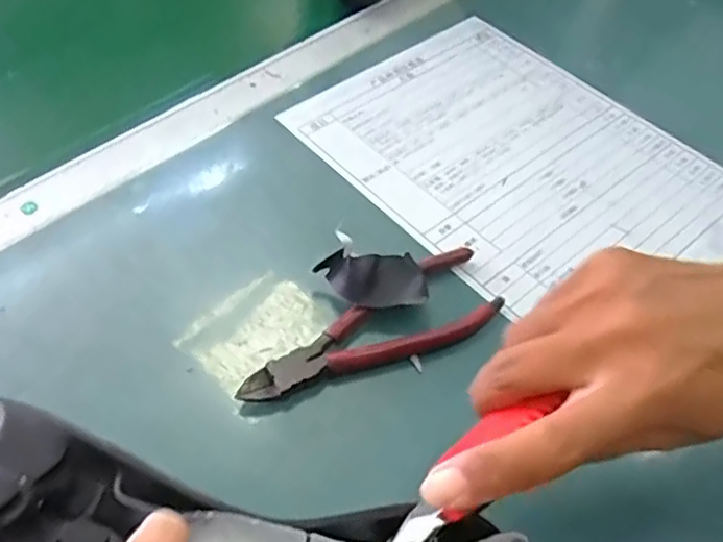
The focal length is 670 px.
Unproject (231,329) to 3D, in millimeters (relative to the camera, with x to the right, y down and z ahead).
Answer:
(-72, 33, 374)

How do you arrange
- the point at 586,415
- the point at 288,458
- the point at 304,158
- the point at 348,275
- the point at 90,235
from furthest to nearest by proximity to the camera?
the point at 304,158 > the point at 90,235 > the point at 348,275 > the point at 288,458 > the point at 586,415

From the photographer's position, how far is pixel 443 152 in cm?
46.6

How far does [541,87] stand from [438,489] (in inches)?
15.04

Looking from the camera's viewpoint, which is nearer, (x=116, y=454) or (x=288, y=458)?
(x=116, y=454)

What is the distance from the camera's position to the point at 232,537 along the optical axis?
8.40 inches

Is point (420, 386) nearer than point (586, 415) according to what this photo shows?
No

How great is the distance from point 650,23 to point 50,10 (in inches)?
47.26

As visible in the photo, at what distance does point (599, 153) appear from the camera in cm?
47.1

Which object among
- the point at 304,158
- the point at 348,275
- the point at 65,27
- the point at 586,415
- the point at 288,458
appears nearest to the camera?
the point at 586,415

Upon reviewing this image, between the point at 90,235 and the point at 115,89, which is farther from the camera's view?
the point at 115,89

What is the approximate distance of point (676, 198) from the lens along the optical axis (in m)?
0.45

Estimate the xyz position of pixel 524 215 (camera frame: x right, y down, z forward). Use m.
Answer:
(0.105, -0.036, 0.436)

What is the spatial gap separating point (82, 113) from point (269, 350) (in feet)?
4.56

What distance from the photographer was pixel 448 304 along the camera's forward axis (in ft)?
1.28

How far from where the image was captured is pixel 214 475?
32.5 cm

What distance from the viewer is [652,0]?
68.7 cm

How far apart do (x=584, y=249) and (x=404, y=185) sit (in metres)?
0.12

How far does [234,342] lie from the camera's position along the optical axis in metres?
0.37

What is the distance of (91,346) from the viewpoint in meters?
0.36

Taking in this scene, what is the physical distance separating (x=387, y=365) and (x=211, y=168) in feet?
0.62

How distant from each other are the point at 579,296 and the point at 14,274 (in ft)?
1.04

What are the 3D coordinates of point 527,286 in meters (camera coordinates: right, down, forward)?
(0.098, 0.009, 0.400)
